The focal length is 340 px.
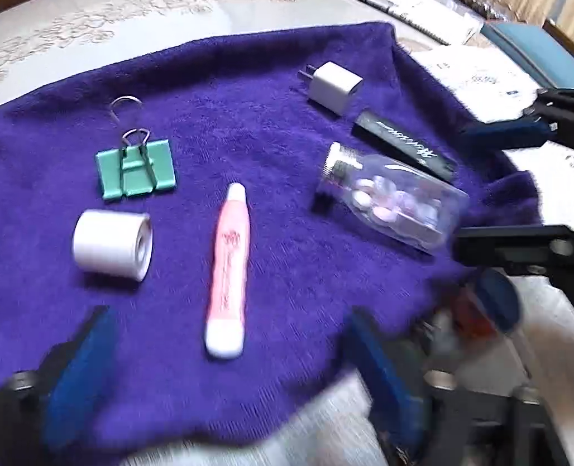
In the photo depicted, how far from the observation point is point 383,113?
0.802 ft

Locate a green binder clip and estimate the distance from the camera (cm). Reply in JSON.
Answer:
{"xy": [135, 173], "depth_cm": 17.0}

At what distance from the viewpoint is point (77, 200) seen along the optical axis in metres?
0.167

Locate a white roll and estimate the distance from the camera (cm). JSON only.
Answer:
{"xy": [113, 243], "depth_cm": 13.4}

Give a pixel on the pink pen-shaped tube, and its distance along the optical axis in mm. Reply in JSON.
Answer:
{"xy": [229, 273], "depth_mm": 153}

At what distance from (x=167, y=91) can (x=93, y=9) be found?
227 mm

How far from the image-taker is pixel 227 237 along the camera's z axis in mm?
161

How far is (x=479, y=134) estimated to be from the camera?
0.166 m

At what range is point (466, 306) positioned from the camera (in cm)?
16.8

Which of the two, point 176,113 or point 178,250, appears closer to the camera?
point 178,250

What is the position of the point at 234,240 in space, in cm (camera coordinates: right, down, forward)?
(-2.5, 0.3, 16.1)

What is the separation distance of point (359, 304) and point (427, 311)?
0.137ft

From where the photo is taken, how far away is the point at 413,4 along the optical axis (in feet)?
1.395

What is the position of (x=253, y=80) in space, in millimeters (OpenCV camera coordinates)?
(-22, -114, 240)

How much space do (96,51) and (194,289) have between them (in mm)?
252

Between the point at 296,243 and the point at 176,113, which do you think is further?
the point at 176,113

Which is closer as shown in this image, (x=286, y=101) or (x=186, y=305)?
(x=186, y=305)

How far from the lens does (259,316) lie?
15.7cm

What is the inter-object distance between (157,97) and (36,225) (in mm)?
120

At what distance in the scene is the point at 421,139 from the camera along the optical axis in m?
0.239

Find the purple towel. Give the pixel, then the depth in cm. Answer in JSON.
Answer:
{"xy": [269, 145], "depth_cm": 20.7}
